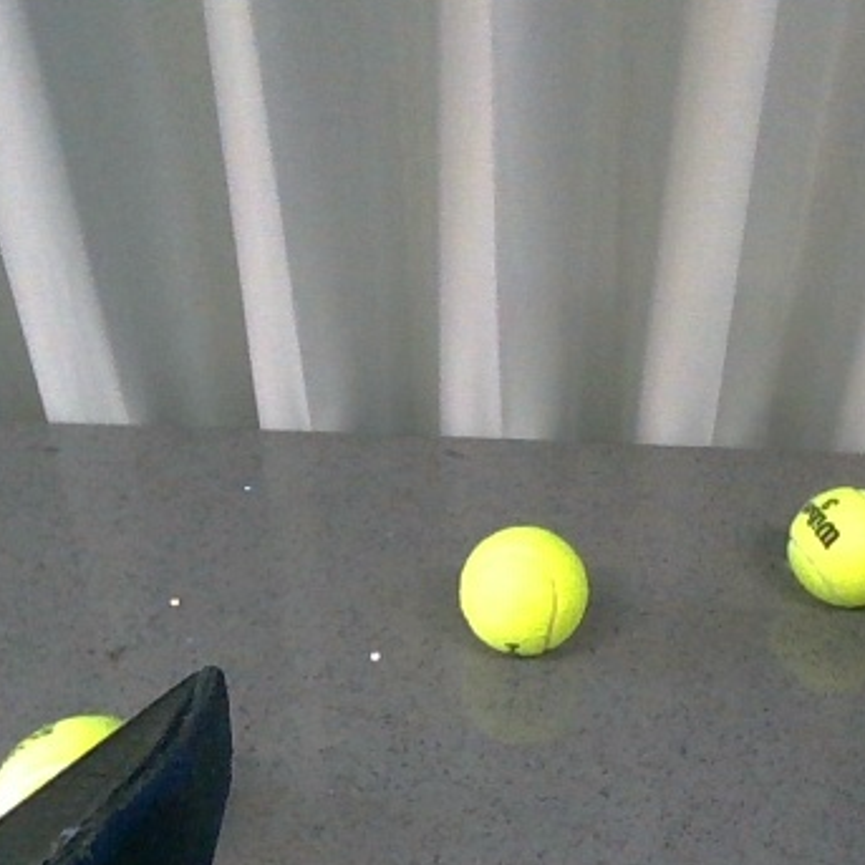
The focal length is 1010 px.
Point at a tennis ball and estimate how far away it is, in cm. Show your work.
Location: (523, 586)
Endpoints: (460, 591), (586, 591)
Apparent span = 586 - 460 = 126 px
Real span ≈ 6.5 cm
Depth = focal length * real span / apparent span = 1010 * 6.5 / 126 = 52.1 cm
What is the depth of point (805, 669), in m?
0.539
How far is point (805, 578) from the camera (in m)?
0.572
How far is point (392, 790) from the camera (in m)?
0.452
